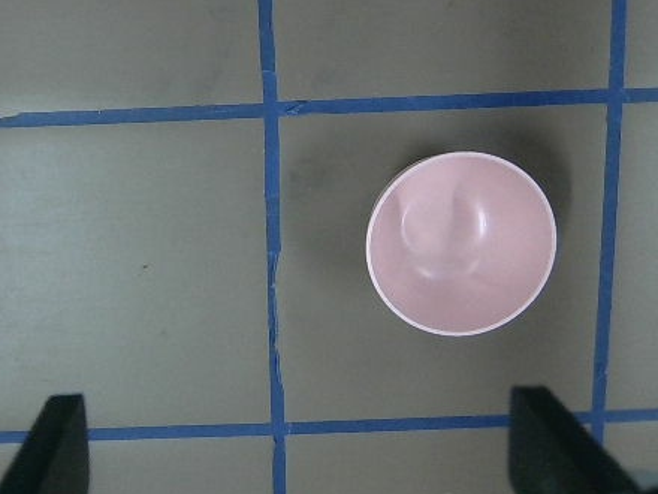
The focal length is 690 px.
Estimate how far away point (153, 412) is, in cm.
50.9
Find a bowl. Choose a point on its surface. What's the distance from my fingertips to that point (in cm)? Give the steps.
Where the fingertips would meet: at (294, 406), depth ≈ 16.0 cm
Bowl: at (459, 237), depth ≈ 48.2 cm
Forward = object depth − fingertip depth = 48.2 − 16.0 = 32.2 cm
Right of the fingertips ≈ 13.9 cm
Down from the fingertips ≈ -0.2 cm
Total distance = √(forward² + right² + down²) = √(32.2² + 13.9² + (-0.2)²) = 35.1 cm
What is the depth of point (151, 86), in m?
0.470
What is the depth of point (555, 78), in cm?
46.8
